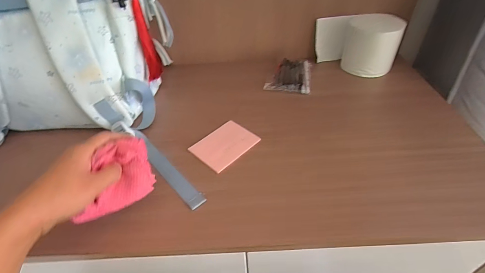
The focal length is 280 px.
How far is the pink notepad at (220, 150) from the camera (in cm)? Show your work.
Endpoints: (188, 149), (260, 139)
True size: about 12.7 cm
Size in pixels = sqrt((260 - 188)^2 + (149 - 139)^2) = 73 px
Distance = focal length * true size / size in pixels = 280 * 12.7 / 73 = 48.7 cm
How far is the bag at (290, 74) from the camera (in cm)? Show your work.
Endpoints: (263, 85), (310, 85)
True size: about 10.5 cm
Size in pixels = 310 - 263 = 47 px
Distance = focal length * true size / size in pixels = 280 * 10.5 / 47 = 62.6 cm
